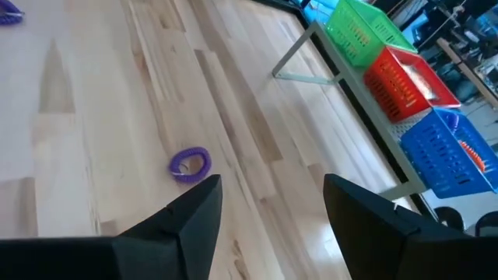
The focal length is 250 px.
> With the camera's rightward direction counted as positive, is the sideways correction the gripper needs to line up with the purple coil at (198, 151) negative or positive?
negative
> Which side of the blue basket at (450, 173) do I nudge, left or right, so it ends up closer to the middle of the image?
right
